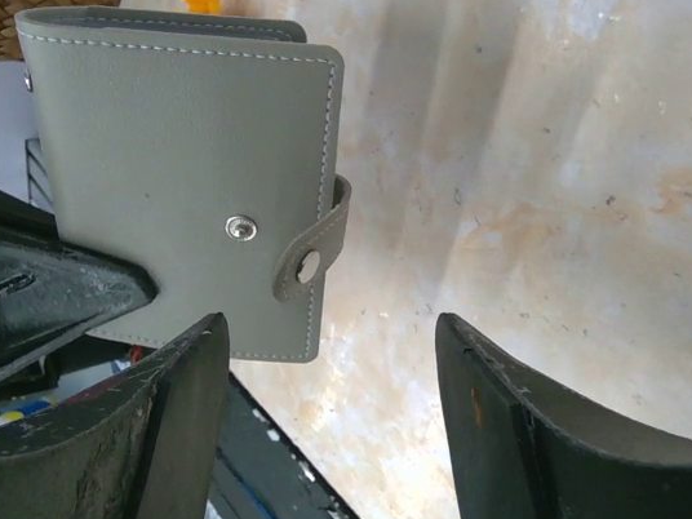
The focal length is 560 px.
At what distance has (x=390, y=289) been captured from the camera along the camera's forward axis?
0.769 feet

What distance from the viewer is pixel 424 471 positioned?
0.241 m

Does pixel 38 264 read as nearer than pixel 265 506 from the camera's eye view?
Yes

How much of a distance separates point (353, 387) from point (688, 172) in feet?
0.567

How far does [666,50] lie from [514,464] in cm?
11.7

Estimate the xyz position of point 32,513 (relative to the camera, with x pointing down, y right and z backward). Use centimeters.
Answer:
(2.4, -3.0, -5.3)

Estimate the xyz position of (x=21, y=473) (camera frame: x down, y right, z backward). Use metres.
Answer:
(0.020, -0.030, -0.052)

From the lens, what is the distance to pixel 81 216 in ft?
0.533

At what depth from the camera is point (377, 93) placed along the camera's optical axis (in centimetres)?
21.8

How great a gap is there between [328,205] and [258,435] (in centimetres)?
22.7

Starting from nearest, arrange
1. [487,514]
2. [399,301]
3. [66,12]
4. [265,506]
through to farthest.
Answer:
1. [487,514]
2. [66,12]
3. [399,301]
4. [265,506]

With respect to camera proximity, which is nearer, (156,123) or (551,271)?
(156,123)

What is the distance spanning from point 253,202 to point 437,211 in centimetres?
7.8

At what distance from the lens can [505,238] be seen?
187 millimetres

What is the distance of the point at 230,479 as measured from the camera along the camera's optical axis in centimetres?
37.6

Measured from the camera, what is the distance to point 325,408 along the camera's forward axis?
28.7 cm

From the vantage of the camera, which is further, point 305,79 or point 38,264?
point 38,264

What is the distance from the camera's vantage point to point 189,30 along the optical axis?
132mm

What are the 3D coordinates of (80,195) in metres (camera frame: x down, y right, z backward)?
(-0.018, -0.076, -0.159)

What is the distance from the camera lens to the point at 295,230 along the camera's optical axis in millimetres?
162

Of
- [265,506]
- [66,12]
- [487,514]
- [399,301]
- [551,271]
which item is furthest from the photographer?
[265,506]

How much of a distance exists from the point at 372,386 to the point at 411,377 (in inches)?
1.06

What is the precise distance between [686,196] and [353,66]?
0.134 metres
